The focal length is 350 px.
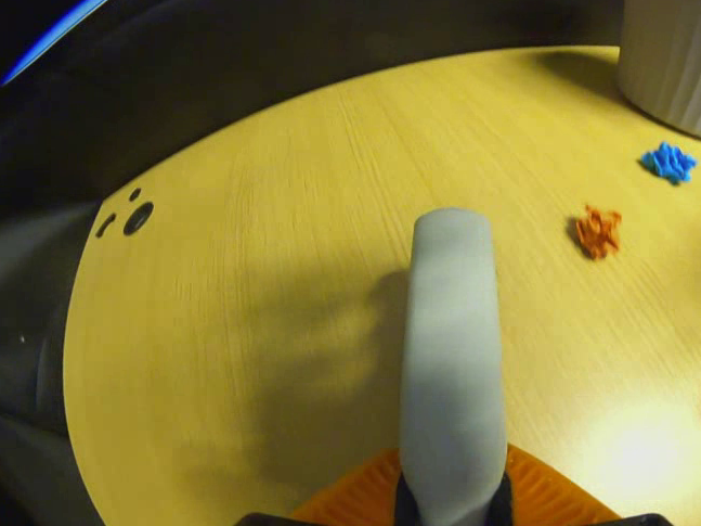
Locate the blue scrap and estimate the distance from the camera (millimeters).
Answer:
[669,162], 201 millimeters

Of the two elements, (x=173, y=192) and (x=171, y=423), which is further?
(x=173, y=192)

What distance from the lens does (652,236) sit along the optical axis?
0.590ft

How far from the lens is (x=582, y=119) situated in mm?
269

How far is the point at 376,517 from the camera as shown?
0.248 feet

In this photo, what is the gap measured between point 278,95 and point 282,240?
0.866 ft

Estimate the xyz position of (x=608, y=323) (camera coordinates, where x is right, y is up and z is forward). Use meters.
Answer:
(0.150, -0.039, 0.160)

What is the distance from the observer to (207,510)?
0.543 feet

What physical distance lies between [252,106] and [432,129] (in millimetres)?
248

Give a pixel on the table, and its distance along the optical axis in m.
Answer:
(276, 251), 0.264 m

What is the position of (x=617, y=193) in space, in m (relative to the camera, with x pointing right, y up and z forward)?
(0.204, 0.070, 0.209)

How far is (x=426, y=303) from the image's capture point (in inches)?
4.76

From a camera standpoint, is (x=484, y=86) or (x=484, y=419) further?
(x=484, y=86)

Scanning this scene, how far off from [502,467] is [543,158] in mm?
270

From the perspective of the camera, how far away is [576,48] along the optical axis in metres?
0.37

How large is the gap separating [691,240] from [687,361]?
0.12 metres

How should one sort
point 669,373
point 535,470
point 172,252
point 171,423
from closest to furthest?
point 535,470 < point 669,373 < point 171,423 < point 172,252

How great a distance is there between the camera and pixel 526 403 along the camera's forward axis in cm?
15.3

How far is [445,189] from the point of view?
0.26 meters

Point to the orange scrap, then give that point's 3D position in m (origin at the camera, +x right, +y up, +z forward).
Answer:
[598,231], at (0.161, 0.028, 0.186)

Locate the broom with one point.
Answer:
(452, 358)
